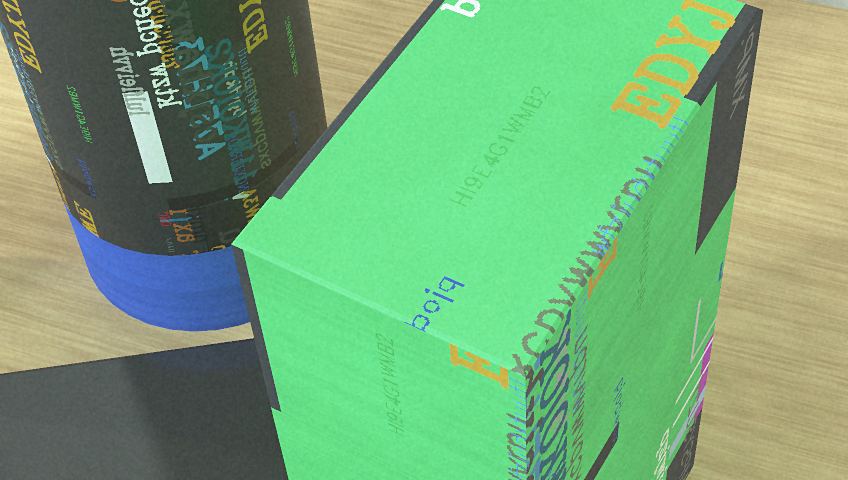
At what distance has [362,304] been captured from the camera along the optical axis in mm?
282

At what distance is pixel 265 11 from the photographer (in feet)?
1.39

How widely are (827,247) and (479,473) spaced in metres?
0.25

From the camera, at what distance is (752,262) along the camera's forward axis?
1.683 feet

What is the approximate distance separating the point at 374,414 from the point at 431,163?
0.05 meters

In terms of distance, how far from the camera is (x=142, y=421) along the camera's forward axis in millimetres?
478

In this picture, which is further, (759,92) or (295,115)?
(759,92)

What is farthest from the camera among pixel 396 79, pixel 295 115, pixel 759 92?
pixel 759 92

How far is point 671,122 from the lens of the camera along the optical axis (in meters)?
0.30

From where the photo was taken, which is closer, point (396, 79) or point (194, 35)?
point (396, 79)

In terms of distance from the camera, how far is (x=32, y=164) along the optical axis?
0.56 m

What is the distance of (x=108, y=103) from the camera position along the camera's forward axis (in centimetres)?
42.6

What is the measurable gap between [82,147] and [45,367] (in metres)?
0.09

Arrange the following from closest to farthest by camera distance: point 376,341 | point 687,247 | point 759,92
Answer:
point 376,341, point 687,247, point 759,92

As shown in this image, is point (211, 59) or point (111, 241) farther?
point (111, 241)

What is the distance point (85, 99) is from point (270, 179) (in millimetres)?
65

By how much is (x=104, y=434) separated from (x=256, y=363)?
0.05 metres

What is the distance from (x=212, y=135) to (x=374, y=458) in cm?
14.5

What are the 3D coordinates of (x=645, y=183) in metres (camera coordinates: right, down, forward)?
(0.042, -0.011, 0.295)

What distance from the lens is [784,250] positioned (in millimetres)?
515

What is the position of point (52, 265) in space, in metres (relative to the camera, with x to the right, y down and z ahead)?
(-0.125, 0.009, 0.529)

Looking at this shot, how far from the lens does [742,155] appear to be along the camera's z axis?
0.54m

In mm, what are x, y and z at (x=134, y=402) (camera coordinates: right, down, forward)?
(-89, 50, 482)
